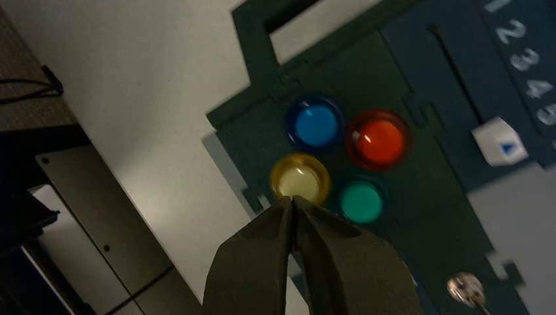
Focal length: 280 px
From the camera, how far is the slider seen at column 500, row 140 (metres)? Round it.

0.13 metres

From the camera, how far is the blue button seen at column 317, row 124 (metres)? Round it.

0.14 metres

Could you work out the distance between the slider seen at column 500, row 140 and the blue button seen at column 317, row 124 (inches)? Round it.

3 inches

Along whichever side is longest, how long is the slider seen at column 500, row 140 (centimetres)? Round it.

2 centimetres

